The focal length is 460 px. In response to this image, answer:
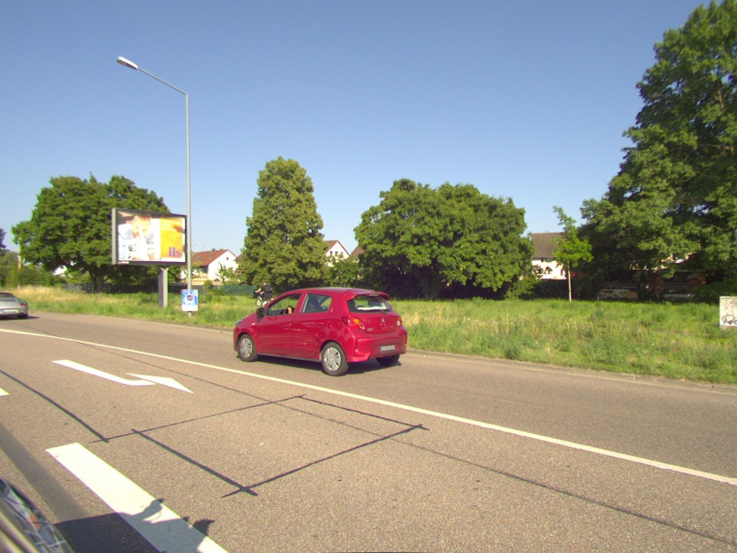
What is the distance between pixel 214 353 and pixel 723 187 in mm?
30783

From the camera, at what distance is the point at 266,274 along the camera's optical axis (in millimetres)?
47784

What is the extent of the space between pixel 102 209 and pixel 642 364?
227 ft

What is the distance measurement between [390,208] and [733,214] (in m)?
24.1

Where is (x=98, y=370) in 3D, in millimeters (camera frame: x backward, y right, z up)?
(-8529, -4895, -1652)

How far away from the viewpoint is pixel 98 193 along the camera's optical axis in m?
61.4

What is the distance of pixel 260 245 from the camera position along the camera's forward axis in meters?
48.3

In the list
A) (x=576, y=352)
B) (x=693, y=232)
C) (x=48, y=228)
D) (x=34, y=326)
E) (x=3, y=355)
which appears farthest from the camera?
(x=48, y=228)

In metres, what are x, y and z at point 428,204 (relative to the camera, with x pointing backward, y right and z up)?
(-35.62, 4.72, 5.45)

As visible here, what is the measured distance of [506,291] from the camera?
4460cm

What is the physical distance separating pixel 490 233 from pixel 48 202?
4962 centimetres

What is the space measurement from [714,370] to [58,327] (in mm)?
20779

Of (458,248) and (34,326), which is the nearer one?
(34,326)

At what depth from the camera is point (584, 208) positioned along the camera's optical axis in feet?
112

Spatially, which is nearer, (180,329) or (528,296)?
(180,329)

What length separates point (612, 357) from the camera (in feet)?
26.6

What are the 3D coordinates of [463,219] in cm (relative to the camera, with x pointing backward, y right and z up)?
(-3505, 734, 426)

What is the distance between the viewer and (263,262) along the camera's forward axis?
4728 centimetres

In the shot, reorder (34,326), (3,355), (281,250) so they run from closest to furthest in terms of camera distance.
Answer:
(3,355) < (34,326) < (281,250)

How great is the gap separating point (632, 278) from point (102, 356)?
4409 centimetres

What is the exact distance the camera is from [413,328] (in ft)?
22.3

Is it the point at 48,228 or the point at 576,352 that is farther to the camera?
the point at 48,228

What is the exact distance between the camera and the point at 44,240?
5792cm
